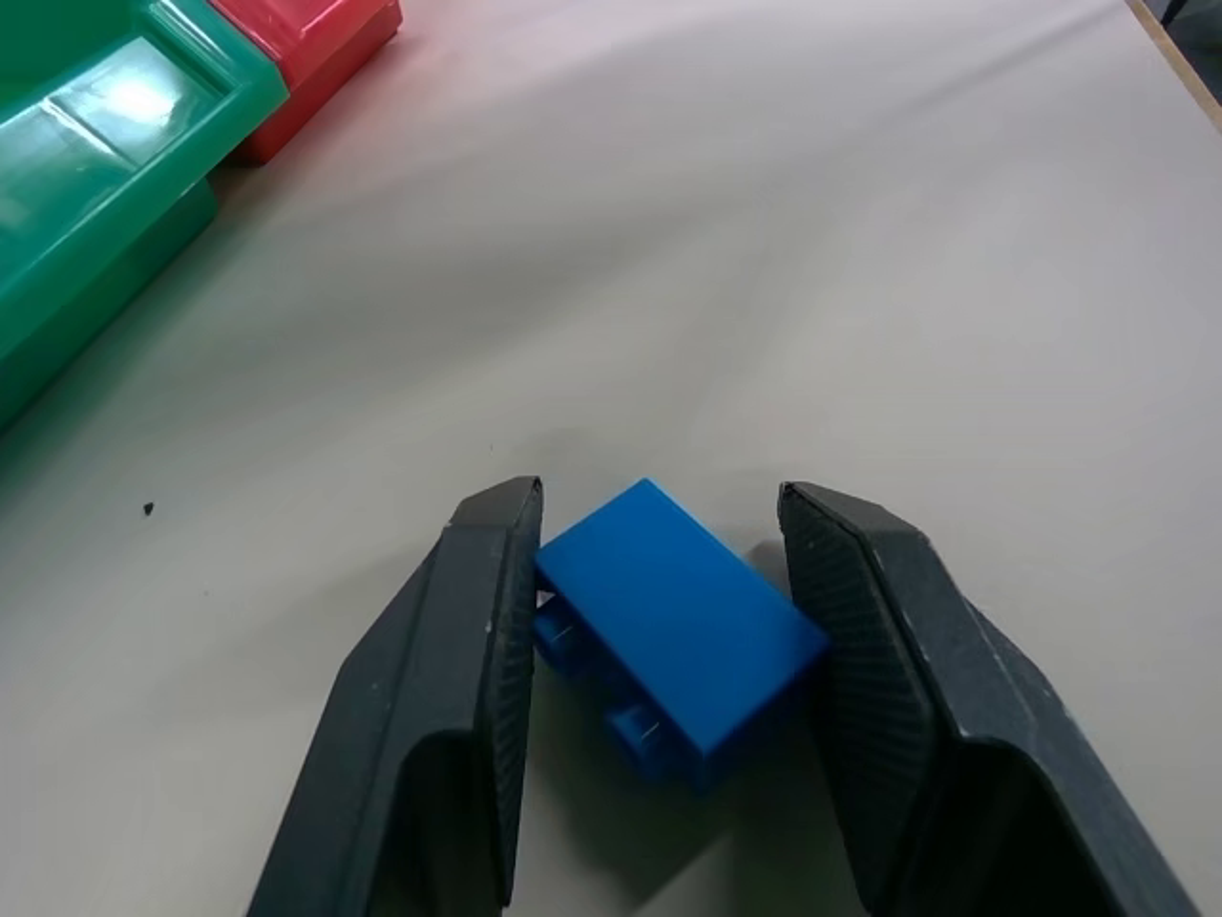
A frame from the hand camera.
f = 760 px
The block at pixel (680, 621) — how wide is it in reality? Report lengths in mm. Format: JSON

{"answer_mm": 23}

Along its longest axis, how long is the block at pixel (680, 621)? Report lengths in mm. Format: JSON

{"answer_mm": 33}

